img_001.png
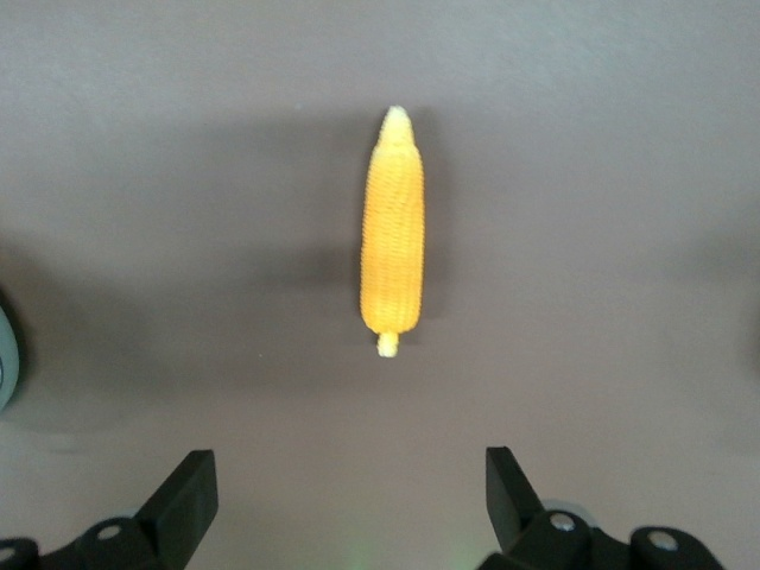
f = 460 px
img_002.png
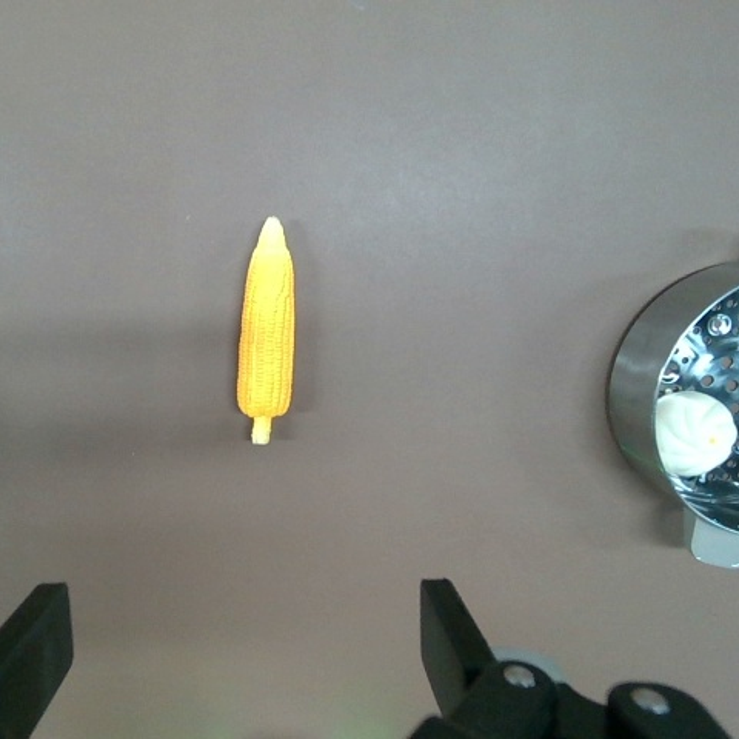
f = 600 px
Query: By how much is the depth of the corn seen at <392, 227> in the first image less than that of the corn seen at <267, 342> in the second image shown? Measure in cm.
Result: 18.1 cm
